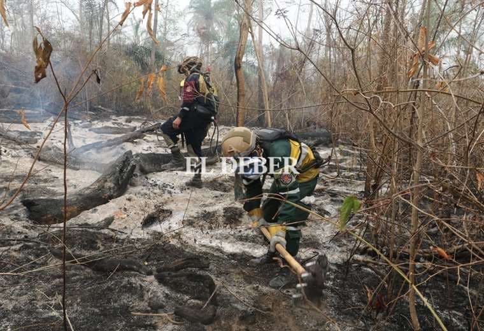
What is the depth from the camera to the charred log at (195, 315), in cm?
202.3
